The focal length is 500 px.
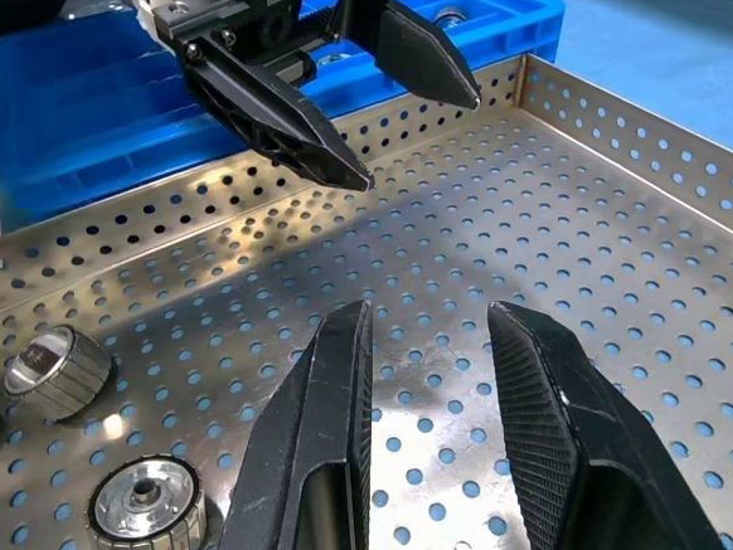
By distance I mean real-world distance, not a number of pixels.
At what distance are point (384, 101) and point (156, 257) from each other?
165mm

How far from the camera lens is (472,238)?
0.271 meters

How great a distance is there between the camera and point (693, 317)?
0.728 feet

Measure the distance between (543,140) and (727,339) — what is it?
0.173m

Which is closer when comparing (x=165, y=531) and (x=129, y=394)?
(x=165, y=531)

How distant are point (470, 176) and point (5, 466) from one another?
0.901 ft

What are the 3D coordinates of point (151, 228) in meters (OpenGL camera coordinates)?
(-0.118, 0.026, -0.273)

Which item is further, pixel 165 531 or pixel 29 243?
pixel 29 243

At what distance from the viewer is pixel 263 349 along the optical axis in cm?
23.2

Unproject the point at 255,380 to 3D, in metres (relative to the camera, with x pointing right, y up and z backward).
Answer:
(-0.049, -0.047, -0.220)

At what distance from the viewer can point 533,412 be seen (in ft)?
0.246

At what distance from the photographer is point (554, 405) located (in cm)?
6.7

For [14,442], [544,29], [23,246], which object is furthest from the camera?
[544,29]

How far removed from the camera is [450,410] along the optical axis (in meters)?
0.202

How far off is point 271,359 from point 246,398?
0.070 ft

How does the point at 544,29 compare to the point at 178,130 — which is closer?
the point at 178,130

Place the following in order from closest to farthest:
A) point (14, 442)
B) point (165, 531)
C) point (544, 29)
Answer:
point (165, 531) → point (14, 442) → point (544, 29)

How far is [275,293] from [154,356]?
64 millimetres

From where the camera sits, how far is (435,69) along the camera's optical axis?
196 mm

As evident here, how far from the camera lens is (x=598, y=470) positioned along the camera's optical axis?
0.193 feet

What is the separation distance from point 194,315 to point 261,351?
0.145 feet

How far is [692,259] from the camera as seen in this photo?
24.9 cm

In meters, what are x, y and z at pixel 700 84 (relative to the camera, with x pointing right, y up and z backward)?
(0.249, 0.142, -0.360)
